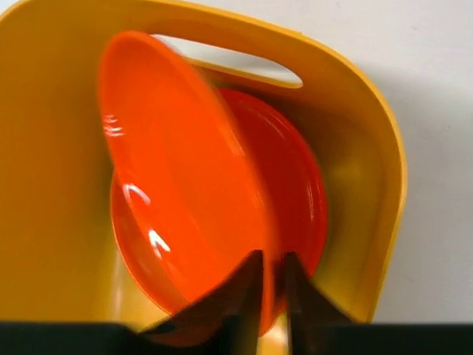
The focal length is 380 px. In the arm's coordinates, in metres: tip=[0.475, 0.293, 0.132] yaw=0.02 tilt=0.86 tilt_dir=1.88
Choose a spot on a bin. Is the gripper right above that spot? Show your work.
Bin: at (31, 176)
Going straight down, the gripper lands at: (311, 240)
Gap right in the picture ≈ -0.150 m
Gap up in the picture ≈ 0.035 m
Picture right, in the arm's axes = (cos(yaw), sin(yaw)) = (cos(0.02), sin(0.02)) = (1.000, 0.020)
Picture up, in the arm's axes = (-sin(yaw), cos(yaw)) = (-0.020, 1.000)
Move = gap right * picture right + gap up * picture up = -0.150 * (1.000, 0.020) + 0.035 * (-0.020, 1.000) = (-0.151, 0.032) m
Target = tip + move = (0.475, 0.293) + (-0.151, 0.032) = (0.324, 0.325) m
Length of the move = sqrt((-0.151)^2 + 0.032^2) = 0.154 m
Lined up (within 0.02 m)? 0.154 >= 0.02, so no
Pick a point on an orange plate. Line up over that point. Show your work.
Orange plate: at (304, 190)
Going straight down, the gripper lands at: (311, 240)
Gap right in the picture ≈ -0.003 m
Gap up in the picture ≈ 0.027 m
Picture right, in the arm's axes = (cos(yaw), sin(yaw)) = (cos(0.02), sin(0.02)) = (1.000, 0.020)
Picture up, in the arm's axes = (-sin(yaw), cos(yaw)) = (-0.020, 1.000)
Move = gap right * picture right + gap up * picture up = -0.003 * (1.000, 0.020) + 0.027 * (-0.020, 1.000) = (-0.004, 0.027) m
Target = tip + move = (0.475, 0.293) + (-0.004, 0.027) = (0.471, 0.320) m
Length of the move = sqrt((-0.004)^2 + 0.027^2) = 0.027 m
Lined up before moving (within 0.02 m)? 0.027 >= 0.02, so no
